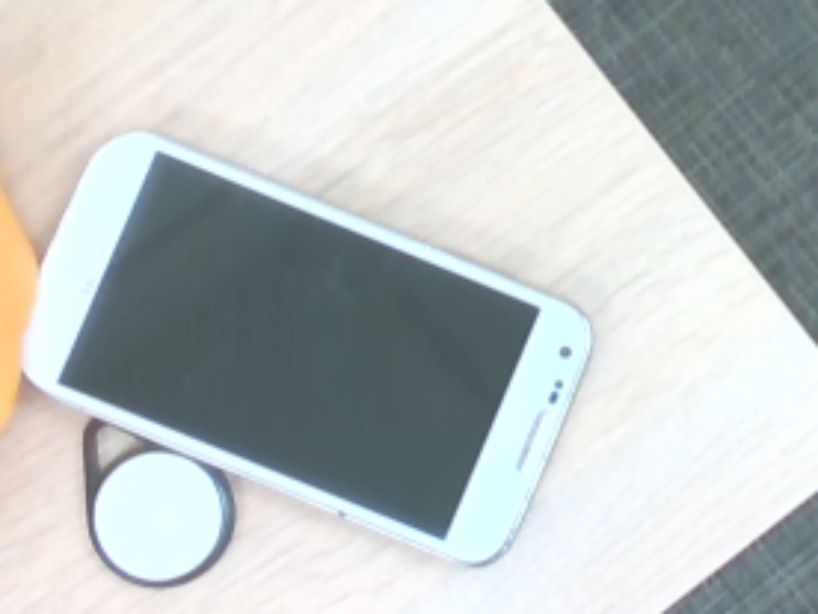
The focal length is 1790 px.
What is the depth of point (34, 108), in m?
0.436
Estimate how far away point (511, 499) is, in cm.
42.7
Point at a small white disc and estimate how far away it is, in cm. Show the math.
Location: (161, 523)
Opposite edges: (93, 517), (226, 517)
Apparent size = 226 - 93 = 133 px
True size ≈ 3.2 cm
Distance = focal length * true size / apparent size = 1790 * 3.2 / 133 = 43.1 cm
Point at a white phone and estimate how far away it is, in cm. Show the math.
Location: (247, 324)
Opposite edges: (52, 247), (550, 447)
Apparent size = sqrt((550 - 52)^2 + (447 - 247)^2) = 537 px
True size ≈ 12.6 cm
Distance = focal length * true size / apparent size = 1790 * 12.6 / 537 = 42.0 cm
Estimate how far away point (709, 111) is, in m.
1.152
